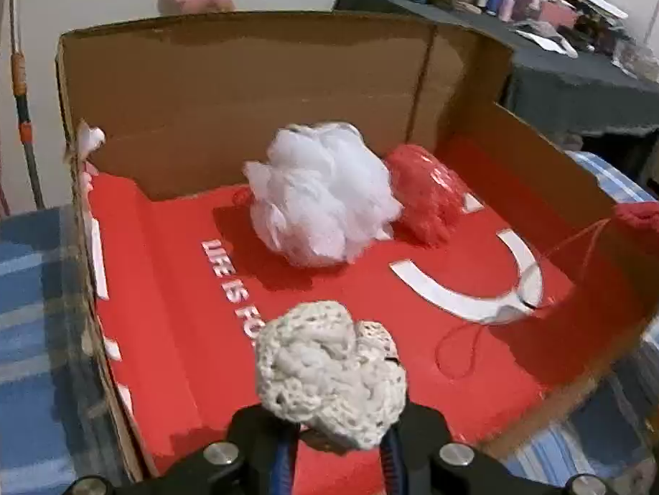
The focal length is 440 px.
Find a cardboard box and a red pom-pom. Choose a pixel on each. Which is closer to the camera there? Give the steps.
Cardboard box: pixel (189, 100), depth ≈ 26.7 cm
Red pom-pom: pixel (428, 191), depth ≈ 30.5 cm
Comparison: 26.7 < 30.5
Answer: cardboard box
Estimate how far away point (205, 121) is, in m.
0.284
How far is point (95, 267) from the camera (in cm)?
20.3
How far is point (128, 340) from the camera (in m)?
0.189
